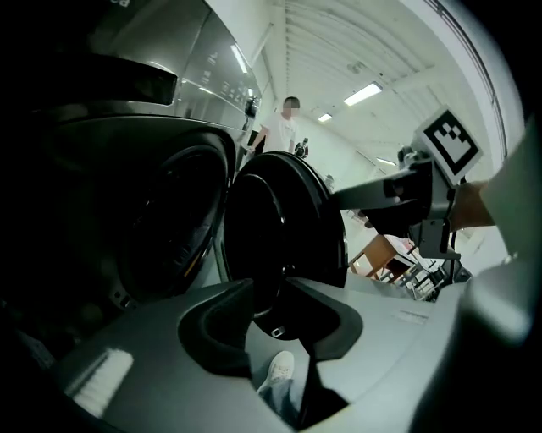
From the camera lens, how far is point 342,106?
268.1cm

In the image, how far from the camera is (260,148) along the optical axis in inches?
66.41

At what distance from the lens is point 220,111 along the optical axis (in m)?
0.171

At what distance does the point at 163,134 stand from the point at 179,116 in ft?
0.095

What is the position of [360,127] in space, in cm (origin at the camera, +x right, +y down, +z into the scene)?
(304.9, -307.5, 329.2)

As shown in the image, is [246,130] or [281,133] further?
[281,133]

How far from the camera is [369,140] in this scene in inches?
150.19

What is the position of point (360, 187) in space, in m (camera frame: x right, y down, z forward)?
(0.109, -0.037, 0.136)

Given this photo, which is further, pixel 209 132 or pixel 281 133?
pixel 281 133

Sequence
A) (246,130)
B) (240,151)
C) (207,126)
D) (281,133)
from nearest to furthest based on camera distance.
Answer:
(207,126)
(246,130)
(240,151)
(281,133)

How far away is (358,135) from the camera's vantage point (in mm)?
4051

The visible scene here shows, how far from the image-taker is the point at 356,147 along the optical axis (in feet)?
16.511

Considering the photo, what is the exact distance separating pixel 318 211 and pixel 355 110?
173.26 inches

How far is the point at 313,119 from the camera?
15.180 feet

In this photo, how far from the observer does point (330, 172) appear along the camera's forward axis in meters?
5.765

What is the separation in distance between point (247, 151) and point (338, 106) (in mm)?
3688

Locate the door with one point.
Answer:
(283, 244)

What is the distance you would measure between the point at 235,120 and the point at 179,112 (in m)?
0.181
